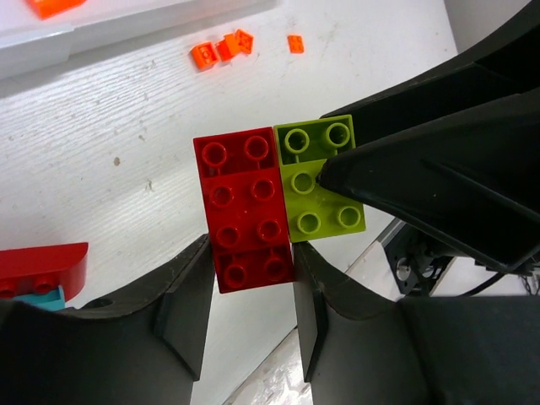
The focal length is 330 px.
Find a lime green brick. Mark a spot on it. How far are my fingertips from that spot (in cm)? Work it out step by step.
Where the fingertips would meet: pixel (258, 243), depth: about 14.9 cm
Lime green brick: pixel (317, 139), depth: about 13.5 cm
Forward = object depth - fingertip depth = 13.5 - 14.9 = -1.4 cm
Right of the fingertips: about 2.5 cm
Down from the fingertips: about -4.4 cm
Distance = sqrt(forward^2 + right^2 + down^2) = sqrt((-1.4)^2 + 2.5^2 + (-4.4)^2) = 5.3 cm
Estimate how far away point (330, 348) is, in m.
0.07
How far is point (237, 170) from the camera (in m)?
0.13
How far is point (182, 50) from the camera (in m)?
0.26
